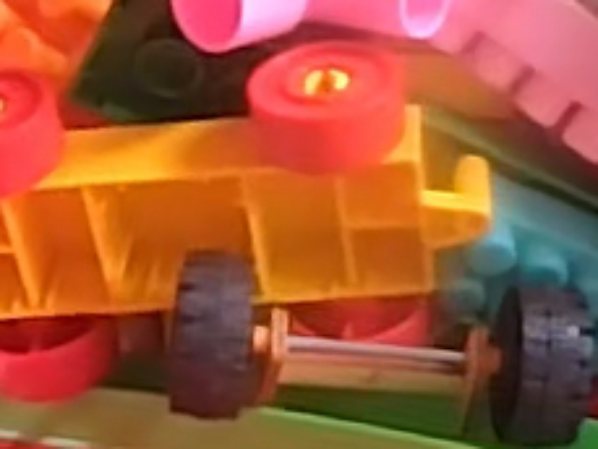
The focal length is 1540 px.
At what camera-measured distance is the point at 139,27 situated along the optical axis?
0.983 ft

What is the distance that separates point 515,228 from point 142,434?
0.279ft

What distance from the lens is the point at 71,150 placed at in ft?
0.965

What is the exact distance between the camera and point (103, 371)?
0.311 meters

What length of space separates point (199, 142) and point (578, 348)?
8.0cm

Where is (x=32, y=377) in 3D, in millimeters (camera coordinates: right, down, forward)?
(-54, 31, 310)

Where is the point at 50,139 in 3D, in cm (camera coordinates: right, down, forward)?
(-4.6, -1.6, 28.8)

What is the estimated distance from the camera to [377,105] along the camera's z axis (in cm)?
27.7

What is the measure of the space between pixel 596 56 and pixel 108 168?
0.097 meters

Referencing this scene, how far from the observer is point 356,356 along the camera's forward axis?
0.294m

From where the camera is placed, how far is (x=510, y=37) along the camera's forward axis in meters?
0.300

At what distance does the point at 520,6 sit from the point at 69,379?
116 millimetres

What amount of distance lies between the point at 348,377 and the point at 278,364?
0.018 m

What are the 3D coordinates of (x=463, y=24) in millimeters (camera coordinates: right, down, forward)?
(32, -39, 303)

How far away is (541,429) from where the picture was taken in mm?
280

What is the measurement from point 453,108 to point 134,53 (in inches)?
2.50

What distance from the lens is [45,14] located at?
310 millimetres

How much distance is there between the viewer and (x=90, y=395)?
0.309 m
